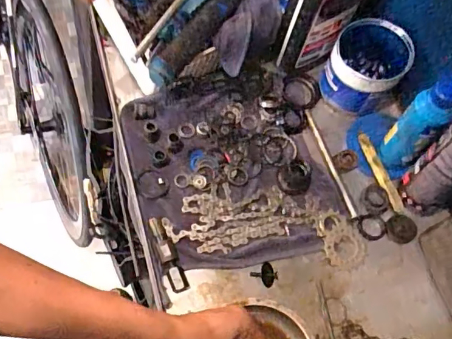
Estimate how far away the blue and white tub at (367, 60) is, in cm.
67.5
